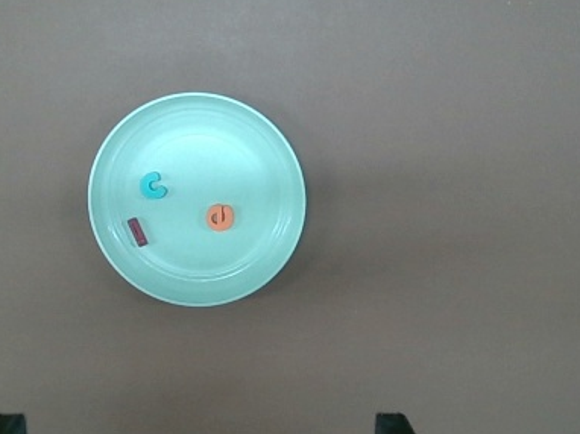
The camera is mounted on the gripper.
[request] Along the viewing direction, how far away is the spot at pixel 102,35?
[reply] ~516 mm
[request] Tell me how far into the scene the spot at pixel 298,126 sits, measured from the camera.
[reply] ~547 mm
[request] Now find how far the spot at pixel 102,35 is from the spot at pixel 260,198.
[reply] ~206 mm
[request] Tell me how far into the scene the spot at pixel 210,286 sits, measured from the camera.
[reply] ~554 mm
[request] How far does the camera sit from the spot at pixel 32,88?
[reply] ~521 mm
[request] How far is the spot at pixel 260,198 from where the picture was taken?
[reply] ~549 mm
